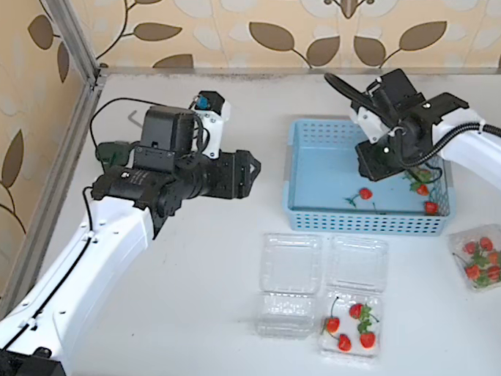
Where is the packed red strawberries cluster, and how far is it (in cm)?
(486, 267), 92.5 cm
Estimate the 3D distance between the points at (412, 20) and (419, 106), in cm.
48.6
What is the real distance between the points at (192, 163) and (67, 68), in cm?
70.3
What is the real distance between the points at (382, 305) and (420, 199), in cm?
22.6
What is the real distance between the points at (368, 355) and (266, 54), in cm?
68.5
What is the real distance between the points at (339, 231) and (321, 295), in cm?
12.1
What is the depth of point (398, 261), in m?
0.940
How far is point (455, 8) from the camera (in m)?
1.147
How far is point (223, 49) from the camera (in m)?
1.239
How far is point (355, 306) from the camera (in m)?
0.878
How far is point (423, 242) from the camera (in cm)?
95.3
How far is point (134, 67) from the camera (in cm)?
128.0
